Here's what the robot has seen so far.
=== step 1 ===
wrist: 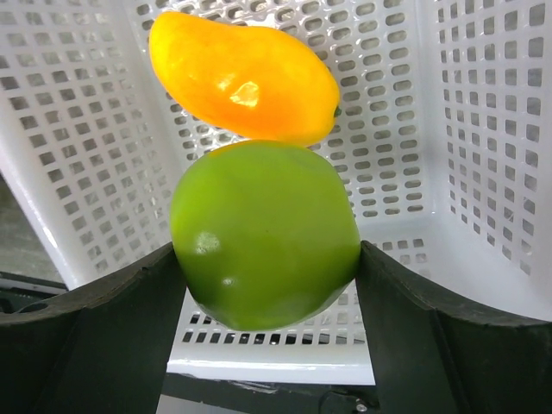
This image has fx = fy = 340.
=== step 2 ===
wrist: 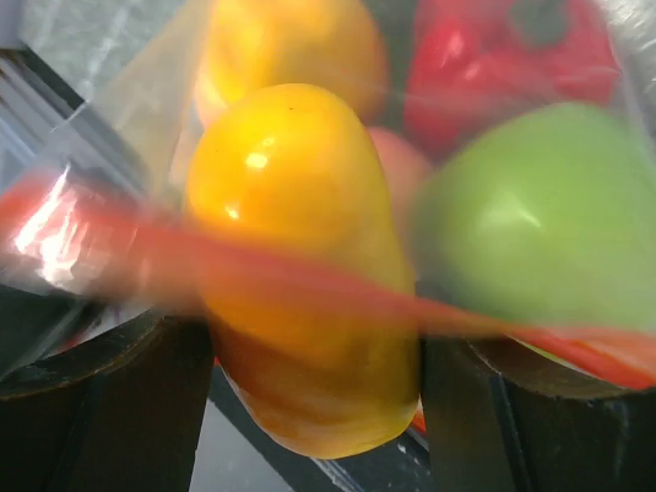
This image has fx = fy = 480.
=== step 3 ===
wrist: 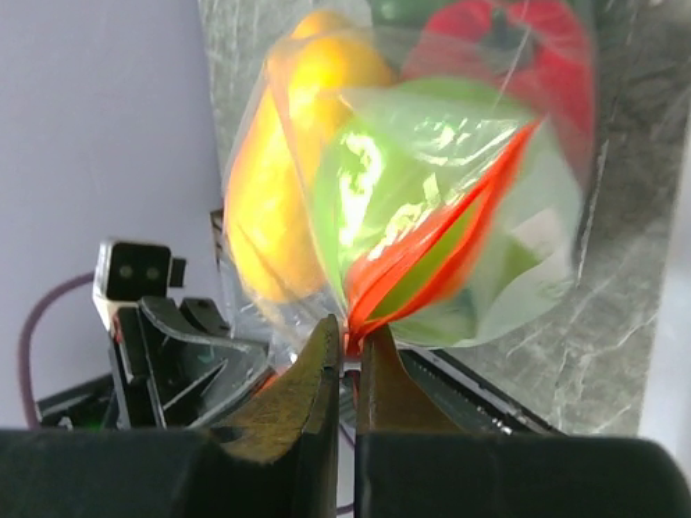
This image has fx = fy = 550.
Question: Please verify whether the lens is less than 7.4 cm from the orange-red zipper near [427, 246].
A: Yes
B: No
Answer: B

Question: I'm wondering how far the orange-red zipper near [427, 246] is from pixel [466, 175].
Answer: 1.9 cm.

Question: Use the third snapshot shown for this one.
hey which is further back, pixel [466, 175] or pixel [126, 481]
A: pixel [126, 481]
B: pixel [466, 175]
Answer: B

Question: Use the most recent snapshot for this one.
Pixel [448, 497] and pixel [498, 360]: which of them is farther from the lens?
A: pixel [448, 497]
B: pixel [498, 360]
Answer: B

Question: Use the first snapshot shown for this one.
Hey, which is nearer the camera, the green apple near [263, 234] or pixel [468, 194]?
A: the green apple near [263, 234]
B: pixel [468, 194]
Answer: A

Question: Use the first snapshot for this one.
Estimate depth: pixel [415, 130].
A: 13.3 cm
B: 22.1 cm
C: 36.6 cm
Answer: B

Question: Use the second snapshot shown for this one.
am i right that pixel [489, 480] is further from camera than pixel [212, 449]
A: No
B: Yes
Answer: A

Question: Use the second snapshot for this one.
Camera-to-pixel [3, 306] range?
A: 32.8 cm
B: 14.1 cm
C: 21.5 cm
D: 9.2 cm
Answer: D

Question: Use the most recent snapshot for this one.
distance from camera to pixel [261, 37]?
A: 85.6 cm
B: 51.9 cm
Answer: B

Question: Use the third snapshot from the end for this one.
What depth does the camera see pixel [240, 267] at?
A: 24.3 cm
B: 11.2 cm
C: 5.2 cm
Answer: B

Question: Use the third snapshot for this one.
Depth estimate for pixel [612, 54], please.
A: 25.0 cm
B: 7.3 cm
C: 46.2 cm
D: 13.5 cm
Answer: A

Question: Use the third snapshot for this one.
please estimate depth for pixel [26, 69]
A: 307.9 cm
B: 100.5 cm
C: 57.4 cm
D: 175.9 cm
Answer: C

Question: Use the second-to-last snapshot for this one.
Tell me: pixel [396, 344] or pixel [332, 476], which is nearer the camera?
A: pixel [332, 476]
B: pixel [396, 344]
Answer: B

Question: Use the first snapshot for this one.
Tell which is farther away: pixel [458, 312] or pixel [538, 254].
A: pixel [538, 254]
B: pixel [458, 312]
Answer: A

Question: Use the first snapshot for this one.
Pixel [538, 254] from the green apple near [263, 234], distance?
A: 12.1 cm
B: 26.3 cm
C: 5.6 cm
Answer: A

